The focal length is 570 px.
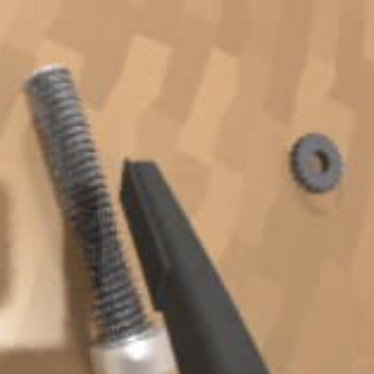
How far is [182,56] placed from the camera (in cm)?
26.2

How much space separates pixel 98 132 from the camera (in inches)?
9.38

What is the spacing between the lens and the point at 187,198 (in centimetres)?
24.8

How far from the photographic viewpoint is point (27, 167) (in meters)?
0.223

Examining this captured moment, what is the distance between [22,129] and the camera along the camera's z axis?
22.5 centimetres

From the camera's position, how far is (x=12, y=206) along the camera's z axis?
0.218 metres

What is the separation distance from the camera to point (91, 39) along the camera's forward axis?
0.246 meters
